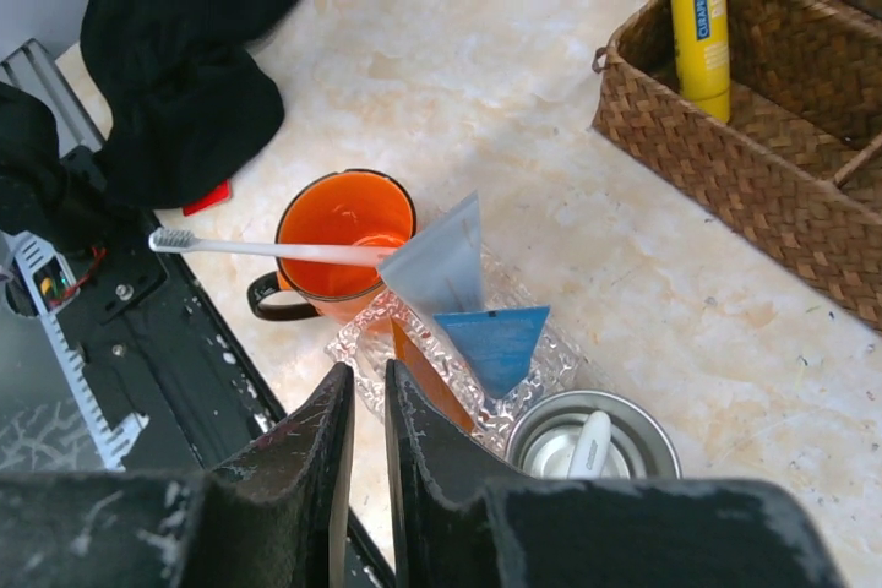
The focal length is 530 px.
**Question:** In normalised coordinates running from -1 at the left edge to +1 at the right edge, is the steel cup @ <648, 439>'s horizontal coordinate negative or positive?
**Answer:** Positive

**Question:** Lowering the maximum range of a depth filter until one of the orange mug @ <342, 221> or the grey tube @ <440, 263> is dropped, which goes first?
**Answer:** The orange mug

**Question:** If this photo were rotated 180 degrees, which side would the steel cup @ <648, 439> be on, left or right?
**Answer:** Left

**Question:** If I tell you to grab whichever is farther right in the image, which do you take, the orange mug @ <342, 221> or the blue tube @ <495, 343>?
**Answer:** The blue tube

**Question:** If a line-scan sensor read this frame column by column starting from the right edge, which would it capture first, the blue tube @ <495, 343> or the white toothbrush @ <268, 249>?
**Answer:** The blue tube

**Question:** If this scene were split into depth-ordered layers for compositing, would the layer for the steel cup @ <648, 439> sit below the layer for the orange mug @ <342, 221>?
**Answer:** No

